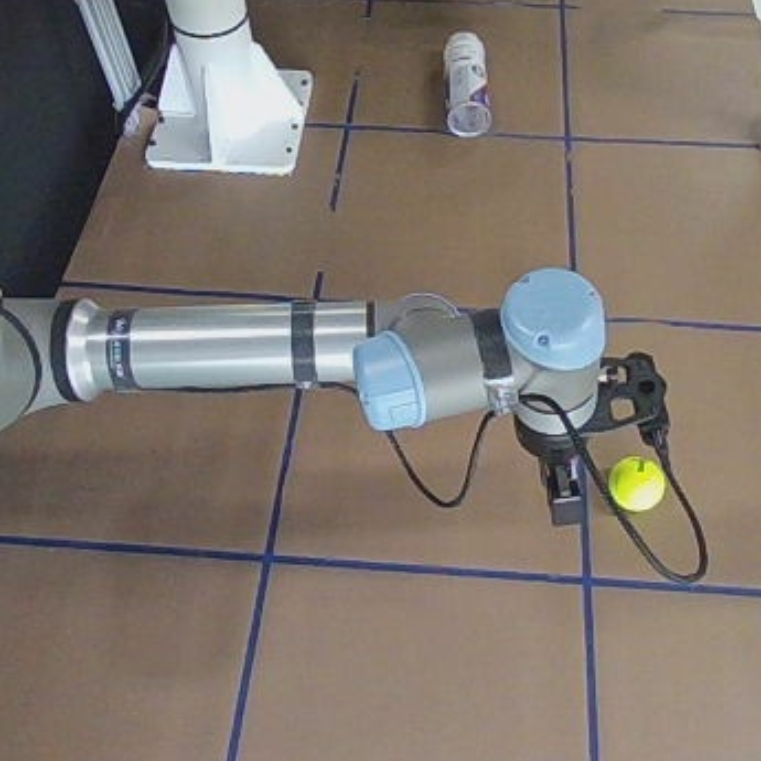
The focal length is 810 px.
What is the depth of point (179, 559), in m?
1.021
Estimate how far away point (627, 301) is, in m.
1.253
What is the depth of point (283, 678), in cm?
93.9
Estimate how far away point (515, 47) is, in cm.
161.5
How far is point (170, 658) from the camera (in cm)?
95.3
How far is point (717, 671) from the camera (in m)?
0.945
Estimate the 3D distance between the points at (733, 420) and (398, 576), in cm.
51.4
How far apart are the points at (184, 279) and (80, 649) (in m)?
0.557
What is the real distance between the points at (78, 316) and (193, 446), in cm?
42.2
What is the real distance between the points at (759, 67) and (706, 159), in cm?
30.7
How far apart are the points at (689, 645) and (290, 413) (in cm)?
58.9
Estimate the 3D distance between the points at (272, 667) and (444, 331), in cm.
54.4
